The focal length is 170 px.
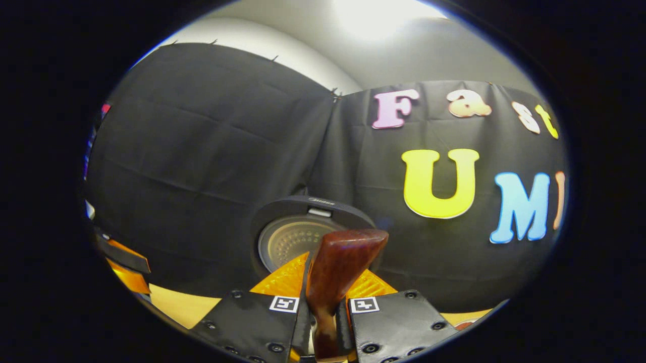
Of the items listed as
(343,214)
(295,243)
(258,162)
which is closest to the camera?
(343,214)

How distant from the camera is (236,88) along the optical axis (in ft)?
2.14

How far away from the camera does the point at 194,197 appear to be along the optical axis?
581 mm

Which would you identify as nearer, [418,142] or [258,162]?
[418,142]

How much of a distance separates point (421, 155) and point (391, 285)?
1.996ft

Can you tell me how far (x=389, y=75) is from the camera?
155.5 centimetres

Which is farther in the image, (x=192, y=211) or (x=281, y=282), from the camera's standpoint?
(x=192, y=211)

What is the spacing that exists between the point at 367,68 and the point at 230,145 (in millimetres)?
2112

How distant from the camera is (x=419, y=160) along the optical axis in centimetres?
56.4

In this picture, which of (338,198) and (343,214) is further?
(338,198)

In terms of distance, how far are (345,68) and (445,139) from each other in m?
2.08

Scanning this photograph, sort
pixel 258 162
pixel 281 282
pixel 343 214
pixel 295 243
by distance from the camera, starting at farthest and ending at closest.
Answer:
pixel 258 162
pixel 295 243
pixel 343 214
pixel 281 282

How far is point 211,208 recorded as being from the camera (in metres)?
0.63

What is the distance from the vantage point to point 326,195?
773 millimetres

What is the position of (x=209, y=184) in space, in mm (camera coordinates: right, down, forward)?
(-554, -5, 628)

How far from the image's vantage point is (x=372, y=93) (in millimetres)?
870

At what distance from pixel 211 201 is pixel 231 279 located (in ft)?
1.44

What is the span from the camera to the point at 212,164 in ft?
2.07

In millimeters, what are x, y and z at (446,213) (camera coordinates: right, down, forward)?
(425, 110, 437)

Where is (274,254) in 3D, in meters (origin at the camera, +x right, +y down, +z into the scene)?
(-0.087, 0.135, 0.246)

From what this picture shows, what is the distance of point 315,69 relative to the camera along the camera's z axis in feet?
4.51

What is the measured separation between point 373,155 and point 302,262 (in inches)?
27.36

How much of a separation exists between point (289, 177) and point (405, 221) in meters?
0.60
